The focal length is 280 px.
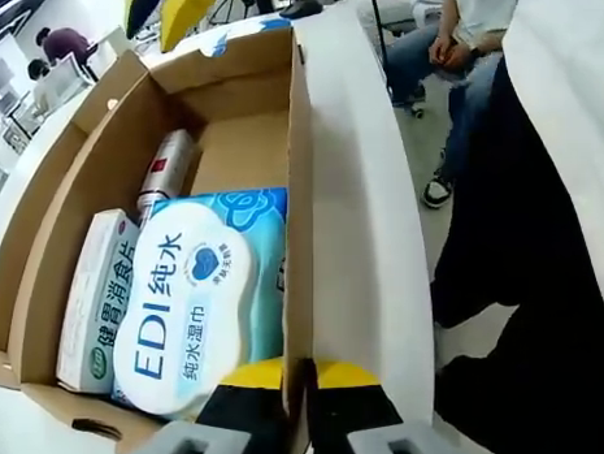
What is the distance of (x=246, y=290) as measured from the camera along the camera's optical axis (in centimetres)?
11.7

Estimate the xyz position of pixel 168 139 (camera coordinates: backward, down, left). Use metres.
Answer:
(-0.236, -0.086, 0.129)

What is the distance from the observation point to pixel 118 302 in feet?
0.460

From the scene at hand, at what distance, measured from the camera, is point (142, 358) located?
105mm

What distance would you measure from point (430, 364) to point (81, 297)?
21.6 cm

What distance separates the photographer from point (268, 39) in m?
0.202

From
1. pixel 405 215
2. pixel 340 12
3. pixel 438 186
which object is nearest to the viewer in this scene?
pixel 405 215

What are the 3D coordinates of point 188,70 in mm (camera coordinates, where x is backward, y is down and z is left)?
(-222, -154, 108)

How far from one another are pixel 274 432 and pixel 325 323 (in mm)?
110

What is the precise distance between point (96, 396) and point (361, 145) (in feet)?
0.903

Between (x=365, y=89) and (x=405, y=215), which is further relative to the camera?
(x=365, y=89)

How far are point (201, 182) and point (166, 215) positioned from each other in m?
0.100

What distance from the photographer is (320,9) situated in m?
0.460

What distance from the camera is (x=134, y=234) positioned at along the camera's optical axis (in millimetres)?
162

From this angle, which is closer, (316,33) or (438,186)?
(316,33)

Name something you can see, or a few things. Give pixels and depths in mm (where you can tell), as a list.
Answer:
- box (296,197)
- wipes (201,299): 116 mm

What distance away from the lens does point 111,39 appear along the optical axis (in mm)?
2437

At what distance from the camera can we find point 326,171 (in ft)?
0.735
